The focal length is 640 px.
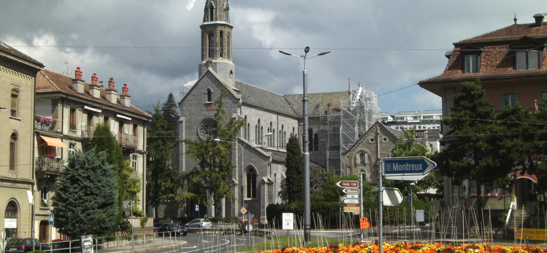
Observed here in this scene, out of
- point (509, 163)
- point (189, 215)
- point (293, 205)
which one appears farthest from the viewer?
point (189, 215)

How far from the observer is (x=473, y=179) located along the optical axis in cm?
2973

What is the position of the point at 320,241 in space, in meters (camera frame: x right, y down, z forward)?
(2.20, 5.33, 29.58)

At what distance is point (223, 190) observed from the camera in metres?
59.6

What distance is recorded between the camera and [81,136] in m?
41.4

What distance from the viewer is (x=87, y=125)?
42.2 m

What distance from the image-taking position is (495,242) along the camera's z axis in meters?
27.0

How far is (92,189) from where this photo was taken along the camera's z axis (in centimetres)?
3375

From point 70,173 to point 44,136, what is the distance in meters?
5.62

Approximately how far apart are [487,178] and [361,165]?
49.3 m

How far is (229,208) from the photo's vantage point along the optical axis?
68.6 metres

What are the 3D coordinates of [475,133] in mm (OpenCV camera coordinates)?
(9374, 311, 29594)

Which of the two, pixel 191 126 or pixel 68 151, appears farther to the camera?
pixel 191 126

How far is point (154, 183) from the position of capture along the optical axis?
64.2m

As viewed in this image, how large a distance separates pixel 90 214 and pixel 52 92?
9.71 meters

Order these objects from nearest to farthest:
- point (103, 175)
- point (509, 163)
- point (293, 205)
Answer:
point (509, 163)
point (103, 175)
point (293, 205)

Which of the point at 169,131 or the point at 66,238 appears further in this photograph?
the point at 169,131

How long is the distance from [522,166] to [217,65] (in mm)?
48521

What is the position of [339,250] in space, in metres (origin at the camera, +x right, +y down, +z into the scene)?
(1.86, 3.52, 18.06)

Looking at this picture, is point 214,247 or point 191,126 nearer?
point 214,247

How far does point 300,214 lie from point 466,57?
21168mm

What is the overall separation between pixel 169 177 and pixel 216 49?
17.7 meters

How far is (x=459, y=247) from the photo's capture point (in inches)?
680
